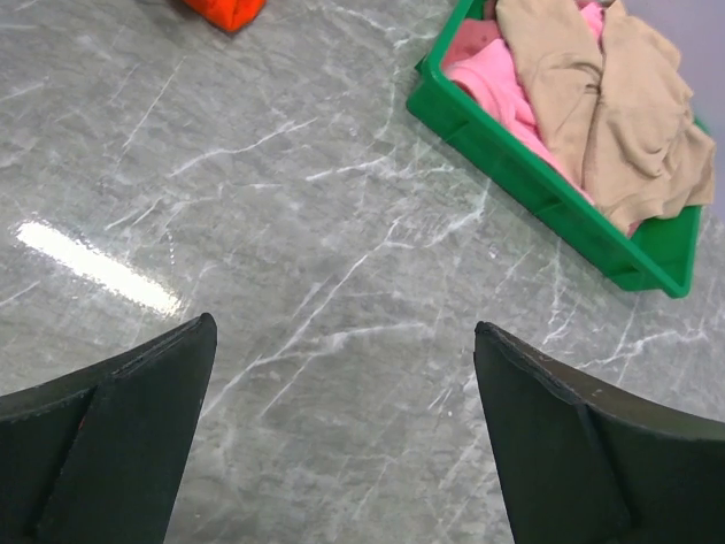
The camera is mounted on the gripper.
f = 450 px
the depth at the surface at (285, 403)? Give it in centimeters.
32.1 cm
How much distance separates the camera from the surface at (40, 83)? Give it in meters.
0.289 m
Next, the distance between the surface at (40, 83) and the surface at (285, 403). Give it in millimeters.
267 mm
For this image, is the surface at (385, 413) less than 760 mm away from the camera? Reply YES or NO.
YES
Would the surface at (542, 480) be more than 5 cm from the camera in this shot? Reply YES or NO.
YES
